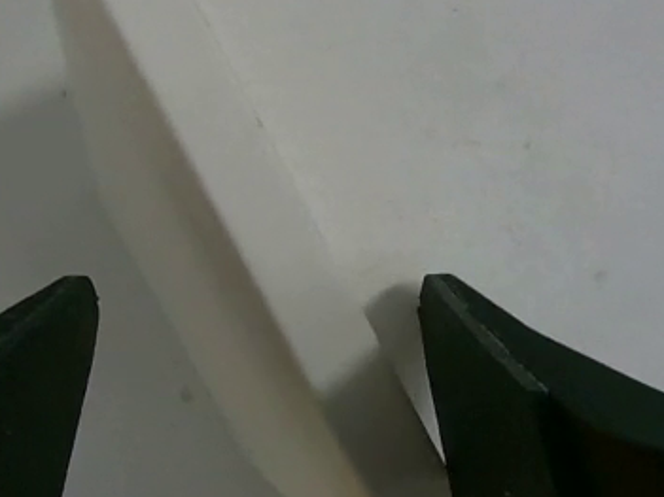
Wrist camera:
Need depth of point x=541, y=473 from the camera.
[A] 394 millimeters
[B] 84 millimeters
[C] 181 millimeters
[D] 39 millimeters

B

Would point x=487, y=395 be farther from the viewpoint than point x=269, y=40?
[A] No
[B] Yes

A

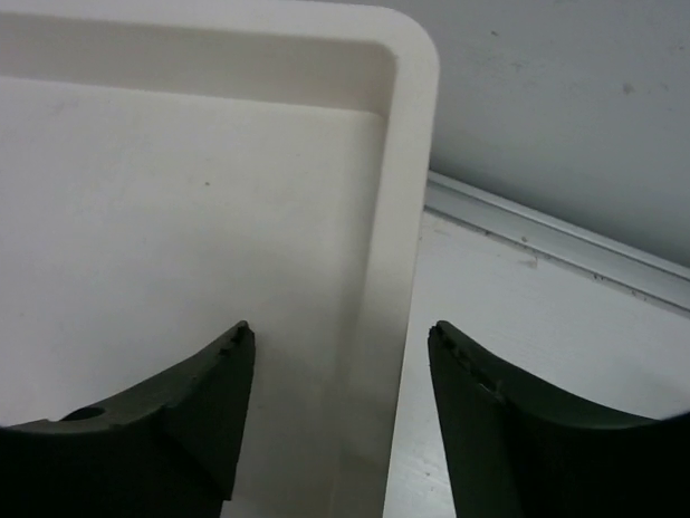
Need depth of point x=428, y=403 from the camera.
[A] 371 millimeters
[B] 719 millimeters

A

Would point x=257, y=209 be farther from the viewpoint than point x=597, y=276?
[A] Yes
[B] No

B

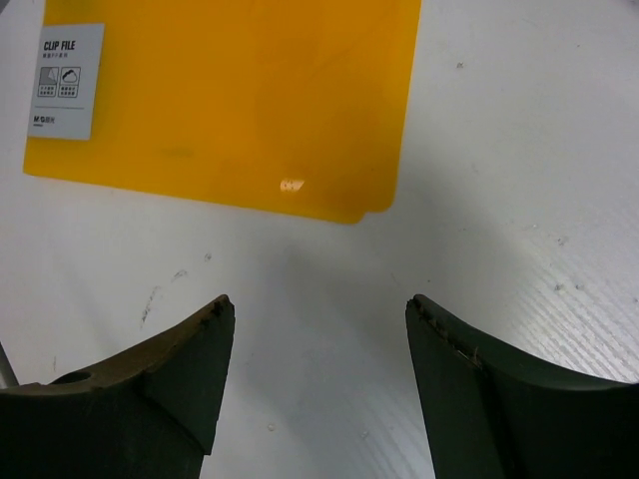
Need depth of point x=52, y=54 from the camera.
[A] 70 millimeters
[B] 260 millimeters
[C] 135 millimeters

B

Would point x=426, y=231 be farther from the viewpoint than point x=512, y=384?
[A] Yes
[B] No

A

